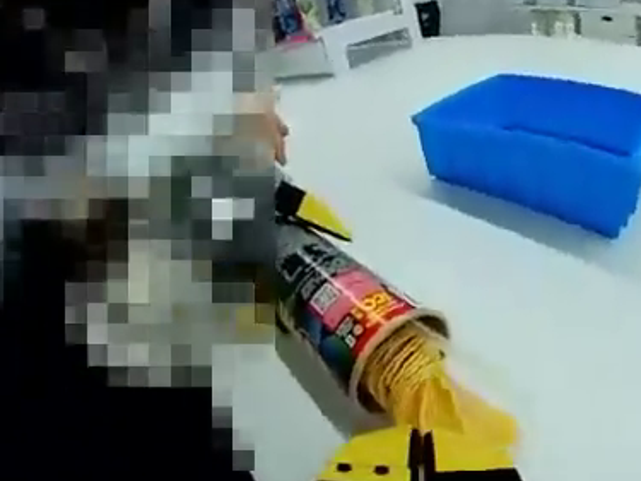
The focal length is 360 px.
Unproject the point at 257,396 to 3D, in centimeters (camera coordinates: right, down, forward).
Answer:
(-5.2, 11.3, 24.9)

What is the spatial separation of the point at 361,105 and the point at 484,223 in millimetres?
502

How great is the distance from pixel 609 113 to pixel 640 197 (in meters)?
0.109

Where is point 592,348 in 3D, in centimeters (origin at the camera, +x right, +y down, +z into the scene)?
(15.8, 6.6, 16.3)

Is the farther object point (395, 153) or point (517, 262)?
point (395, 153)

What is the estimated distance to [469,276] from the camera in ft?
0.827

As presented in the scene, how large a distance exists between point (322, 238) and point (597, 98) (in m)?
0.322

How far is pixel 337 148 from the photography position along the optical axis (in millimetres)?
558

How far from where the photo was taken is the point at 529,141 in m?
0.233

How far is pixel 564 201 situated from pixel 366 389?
0.697 feet

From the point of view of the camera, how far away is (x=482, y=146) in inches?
11.11

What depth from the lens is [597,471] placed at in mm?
111

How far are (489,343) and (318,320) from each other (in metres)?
0.109

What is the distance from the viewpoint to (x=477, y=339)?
20.8cm

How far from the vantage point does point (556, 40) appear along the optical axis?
0.789 m

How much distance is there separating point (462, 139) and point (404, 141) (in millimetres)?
193

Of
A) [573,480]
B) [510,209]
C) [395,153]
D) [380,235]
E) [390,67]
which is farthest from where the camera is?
[390,67]

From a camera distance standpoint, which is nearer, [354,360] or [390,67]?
[354,360]

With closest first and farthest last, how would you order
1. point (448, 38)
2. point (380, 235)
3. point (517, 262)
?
point (517, 262) → point (380, 235) → point (448, 38)

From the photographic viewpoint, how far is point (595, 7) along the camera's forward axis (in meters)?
1.495

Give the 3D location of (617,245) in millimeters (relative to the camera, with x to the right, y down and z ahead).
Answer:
(223, 2, 207)

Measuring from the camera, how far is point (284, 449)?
206 millimetres

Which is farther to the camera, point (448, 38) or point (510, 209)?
point (448, 38)
